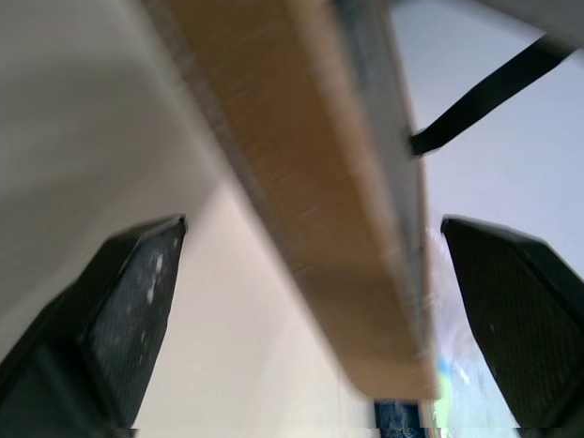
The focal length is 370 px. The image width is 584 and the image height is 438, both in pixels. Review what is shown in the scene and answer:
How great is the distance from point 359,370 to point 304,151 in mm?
69

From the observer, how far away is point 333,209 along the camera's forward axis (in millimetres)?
72

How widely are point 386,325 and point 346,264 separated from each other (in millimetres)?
23

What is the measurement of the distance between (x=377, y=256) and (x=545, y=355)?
0.108 feet

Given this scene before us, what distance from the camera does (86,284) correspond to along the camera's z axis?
6.0 cm

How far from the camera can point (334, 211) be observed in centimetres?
7.2

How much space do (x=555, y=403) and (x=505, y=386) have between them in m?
0.011

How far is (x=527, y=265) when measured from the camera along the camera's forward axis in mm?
67

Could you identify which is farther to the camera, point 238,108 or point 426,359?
point 426,359

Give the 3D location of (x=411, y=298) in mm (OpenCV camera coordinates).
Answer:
(29, 19, 89)

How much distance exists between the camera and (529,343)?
6.7 centimetres

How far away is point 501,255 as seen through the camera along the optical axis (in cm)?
7.3

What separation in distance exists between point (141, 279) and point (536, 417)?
0.076m

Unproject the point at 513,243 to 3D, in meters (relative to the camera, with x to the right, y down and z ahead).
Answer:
(0.042, 0.005, 0.071)

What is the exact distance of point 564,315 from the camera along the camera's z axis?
59mm

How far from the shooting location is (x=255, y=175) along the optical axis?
0.231ft

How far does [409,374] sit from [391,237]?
0.155ft

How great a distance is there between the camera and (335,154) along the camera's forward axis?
2.57 inches

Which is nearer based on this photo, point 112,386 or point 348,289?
point 112,386

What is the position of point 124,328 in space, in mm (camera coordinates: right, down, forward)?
(-29, 19, 63)

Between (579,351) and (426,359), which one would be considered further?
(426,359)
